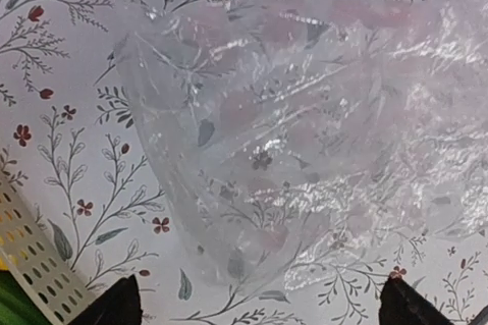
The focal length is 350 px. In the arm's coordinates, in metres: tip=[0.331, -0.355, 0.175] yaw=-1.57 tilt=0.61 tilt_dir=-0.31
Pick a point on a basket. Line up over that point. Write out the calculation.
Basket: at (35, 264)
Going straight down, the gripper lands at: (215, 217)
Error right in the picture ≈ -0.126 m
Error up in the picture ≈ -0.029 m
Picture right, in the arm's axes = (cos(yaw), sin(yaw)) = (cos(-1.57), sin(-1.57)) = (0.001, -1.000)
Picture up, in the arm's axes = (-sin(yaw), cos(yaw)) = (1.000, 0.001)
Move = error right * picture right + error up * picture up = -0.126 * (0.001, -1.000) + (-0.029) * (1.000, 0.001) = (-0.029, 0.126) m
New position = tip + move = (0.331, -0.355) + (-0.029, 0.126) = (0.302, -0.229) m
Length of the move = sqrt((-0.029)^2 + 0.126^2) = 0.129 m
Lined up before moving (within 0.02 m)? 0.129 >= 0.02, so no
